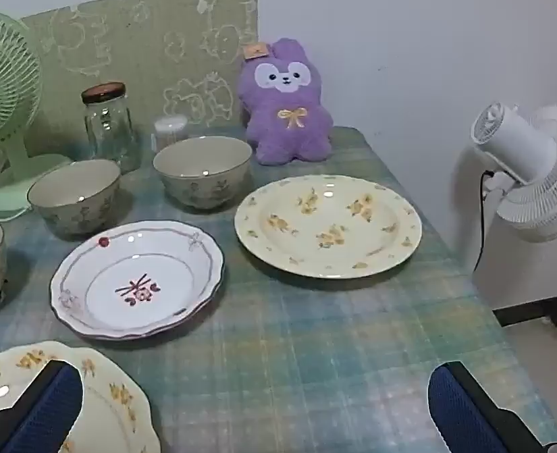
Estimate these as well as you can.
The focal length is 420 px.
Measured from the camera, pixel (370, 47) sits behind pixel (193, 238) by 27.6cm.
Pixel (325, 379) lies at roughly 31.9cm from the camera.
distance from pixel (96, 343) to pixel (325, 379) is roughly 21.0cm
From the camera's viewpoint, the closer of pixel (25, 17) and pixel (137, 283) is pixel (137, 283).
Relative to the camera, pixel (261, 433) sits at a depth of 27.9cm.
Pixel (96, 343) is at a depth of 34.9cm.
